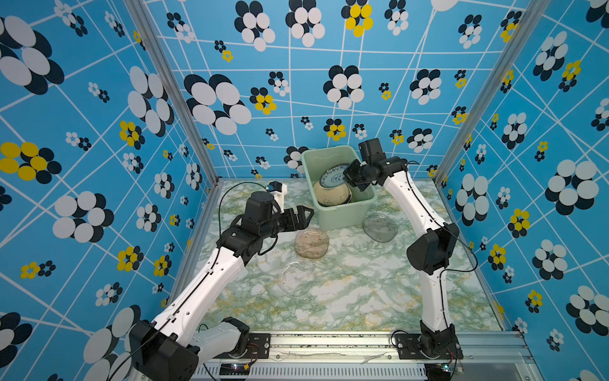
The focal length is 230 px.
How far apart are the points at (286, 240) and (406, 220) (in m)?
0.550
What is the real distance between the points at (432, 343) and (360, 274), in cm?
31.6
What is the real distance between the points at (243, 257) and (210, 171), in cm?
82.9
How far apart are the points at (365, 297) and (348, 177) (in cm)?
44.4
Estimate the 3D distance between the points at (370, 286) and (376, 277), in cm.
4.3
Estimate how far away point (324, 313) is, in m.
0.821
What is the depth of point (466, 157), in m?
1.045
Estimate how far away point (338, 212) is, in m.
0.887
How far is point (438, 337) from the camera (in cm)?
63.9
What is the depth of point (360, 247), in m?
0.983
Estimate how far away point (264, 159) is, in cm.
118.2
